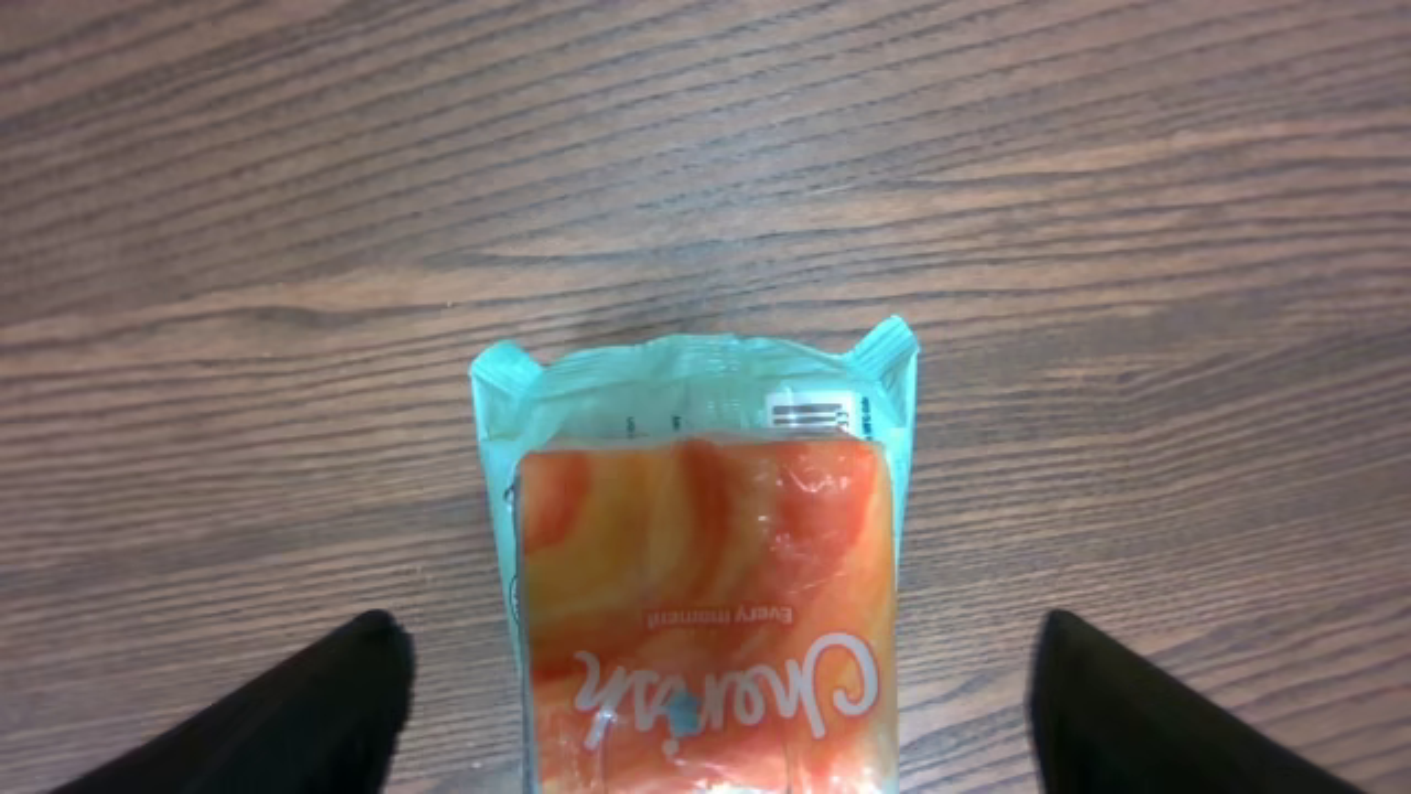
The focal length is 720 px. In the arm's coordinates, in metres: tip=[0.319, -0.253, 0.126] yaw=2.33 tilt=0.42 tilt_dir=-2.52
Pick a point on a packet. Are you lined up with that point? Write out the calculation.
Packet: pixel (697, 455)
Where the gripper would land: (700, 652)
Gap right in the picture ≈ 0.000 m
Gap up in the picture ≈ 0.026 m
Picture right, in the arm's axes = (cos(yaw), sin(yaw)) = (cos(2.33), sin(2.33)) = (-0.688, 0.725)
Picture up, in the arm's axes = (-sin(yaw), cos(yaw)) = (-0.725, -0.688)
Move = gap right × picture right + gap up × picture up = 0.000 × (-0.688, 0.725) + 0.026 × (-0.725, -0.688) = (-0.019, -0.018) m
Goal = tip + move = (0.319, -0.253) + (-0.019, -0.018) = (0.300, -0.271) m
Length of the move = √((-0.019)² + (-0.018)²) = 0.026 m
Lined up (within 0.02 m)? 0.026 ≥ 0.02, so no
